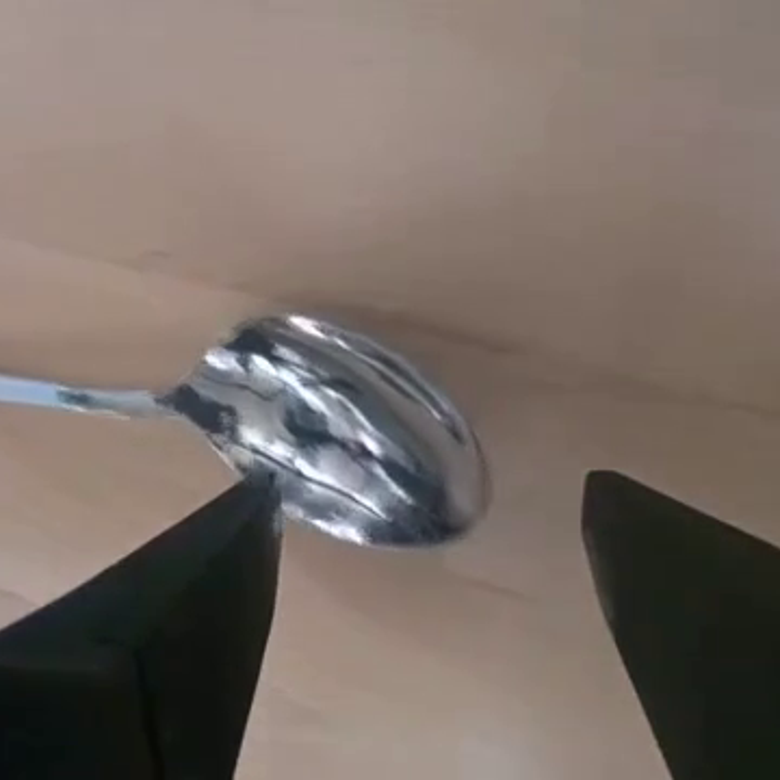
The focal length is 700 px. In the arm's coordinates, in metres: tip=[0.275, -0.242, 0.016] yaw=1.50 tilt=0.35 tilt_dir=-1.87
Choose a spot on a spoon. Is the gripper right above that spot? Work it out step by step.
Spoon: at (317, 410)
Going straight down, the gripper lands at: (448, 486)
Gap right in the picture ≈ -0.021 m
Gap up in the picture ≈ 0.012 m
Picture right, in the arm's axes = (cos(yaw), sin(yaw)) = (cos(1.50), sin(1.50)) = (0.071, 0.997)
Picture up, in the arm's axes = (-sin(yaw), cos(yaw)) = (-0.997, 0.071)
Move = gap right × picture right + gap up × picture up = -0.021 × (0.071, 0.997) + 0.012 × (-0.997, 0.071) = (-0.013, -0.020) m
New position = tip + move = (0.275, -0.242) + (-0.013, -0.020) = (0.262, -0.262) m
Length of the move = √((-0.013)² + (-0.020)²) = 0.024 m
Lined up (within 0.02 m)? 0.024 ≥ 0.02, so no
